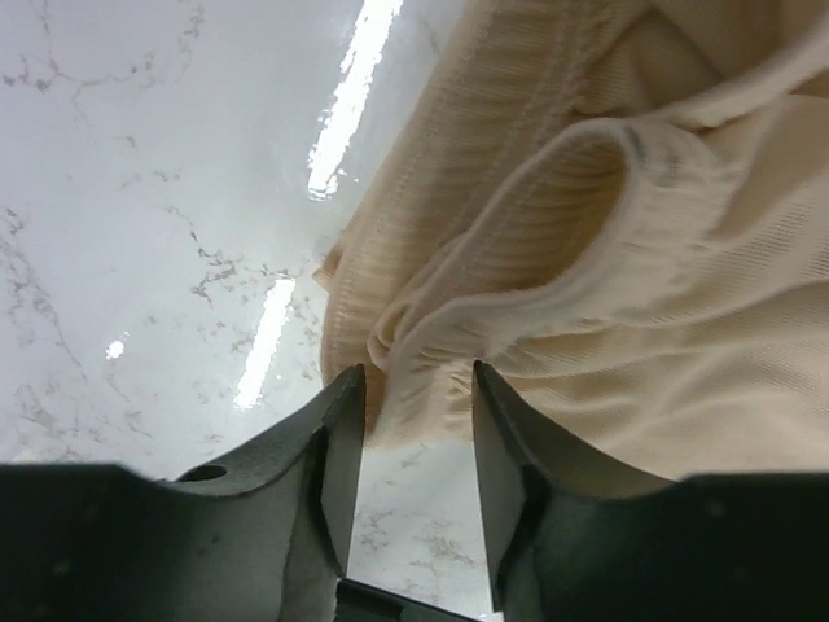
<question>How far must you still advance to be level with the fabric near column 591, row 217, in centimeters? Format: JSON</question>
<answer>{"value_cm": 2}</answer>
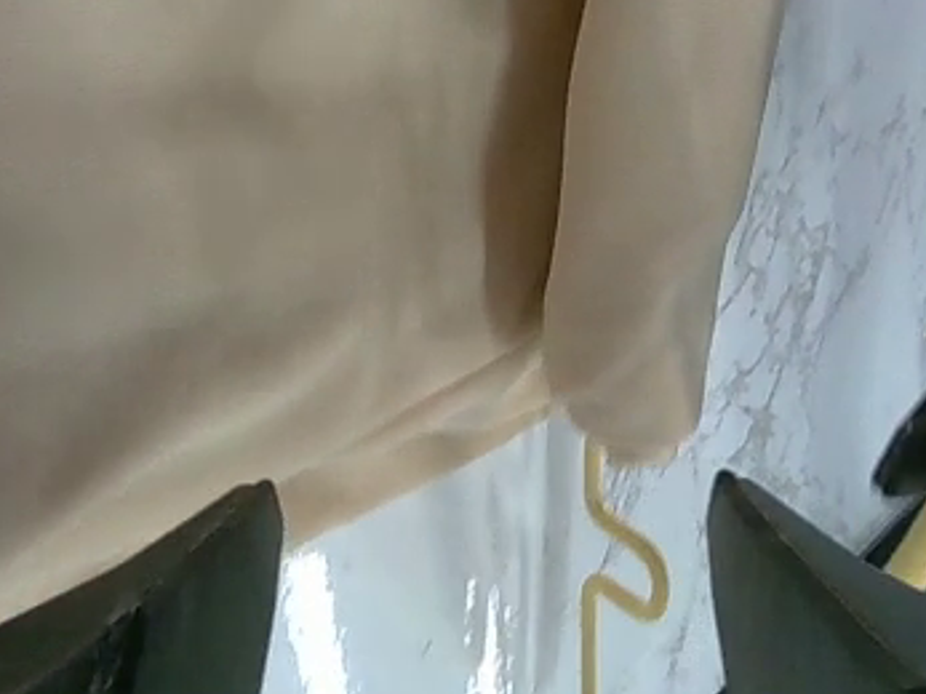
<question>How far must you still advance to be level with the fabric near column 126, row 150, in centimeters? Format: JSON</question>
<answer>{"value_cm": 5}</answer>
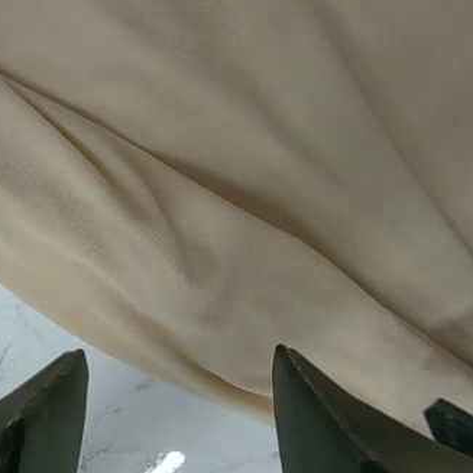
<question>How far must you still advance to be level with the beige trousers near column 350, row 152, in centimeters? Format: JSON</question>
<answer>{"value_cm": 11}</answer>
